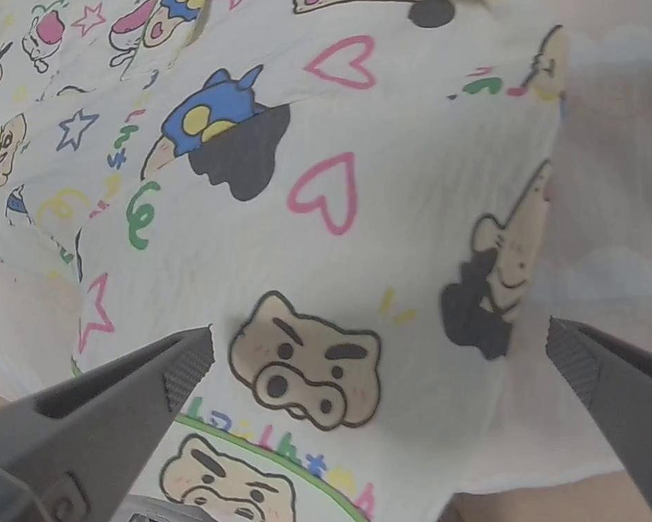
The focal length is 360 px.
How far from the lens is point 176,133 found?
0.120 m

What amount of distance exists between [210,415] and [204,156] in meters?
0.081

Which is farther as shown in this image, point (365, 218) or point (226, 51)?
point (226, 51)

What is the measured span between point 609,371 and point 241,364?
9.6 centimetres

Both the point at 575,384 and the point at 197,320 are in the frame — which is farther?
the point at 197,320

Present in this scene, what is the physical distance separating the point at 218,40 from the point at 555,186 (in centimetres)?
13.6

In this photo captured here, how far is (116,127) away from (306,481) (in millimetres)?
157

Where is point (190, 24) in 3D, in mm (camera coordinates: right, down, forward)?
(-66, -102, 135)

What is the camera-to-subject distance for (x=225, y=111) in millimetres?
110

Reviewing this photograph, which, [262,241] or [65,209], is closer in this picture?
[262,241]

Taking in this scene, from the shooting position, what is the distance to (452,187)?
0.323ft

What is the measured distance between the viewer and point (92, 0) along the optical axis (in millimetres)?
162

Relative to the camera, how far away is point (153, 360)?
8.0cm

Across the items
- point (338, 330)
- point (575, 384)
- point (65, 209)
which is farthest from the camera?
point (65, 209)

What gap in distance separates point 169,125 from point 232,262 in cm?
6.1

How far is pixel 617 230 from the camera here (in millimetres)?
90

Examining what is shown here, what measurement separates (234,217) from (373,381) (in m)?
0.063

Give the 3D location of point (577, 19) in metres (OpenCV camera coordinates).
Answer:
(0.090, -0.080, 0.088)

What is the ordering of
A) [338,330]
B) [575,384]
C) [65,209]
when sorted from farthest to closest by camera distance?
[65,209] > [338,330] > [575,384]

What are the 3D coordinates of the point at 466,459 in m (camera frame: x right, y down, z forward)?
(0.041, 0.064, 0.106)

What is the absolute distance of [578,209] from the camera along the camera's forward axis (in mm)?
93

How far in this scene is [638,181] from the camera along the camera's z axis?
0.283 feet

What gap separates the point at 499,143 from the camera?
0.097 m
